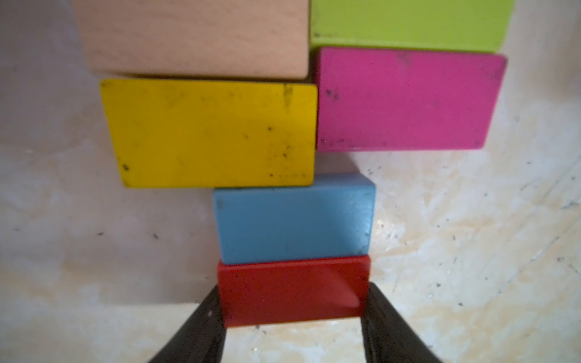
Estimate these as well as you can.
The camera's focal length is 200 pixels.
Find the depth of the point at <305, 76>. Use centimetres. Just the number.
6.0
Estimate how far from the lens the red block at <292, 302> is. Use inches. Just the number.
3.3
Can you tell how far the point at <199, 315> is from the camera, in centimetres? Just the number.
7.3
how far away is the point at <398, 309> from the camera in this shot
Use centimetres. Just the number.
11.3
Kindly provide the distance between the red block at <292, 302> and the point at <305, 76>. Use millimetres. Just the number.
79
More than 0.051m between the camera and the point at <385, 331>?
yes
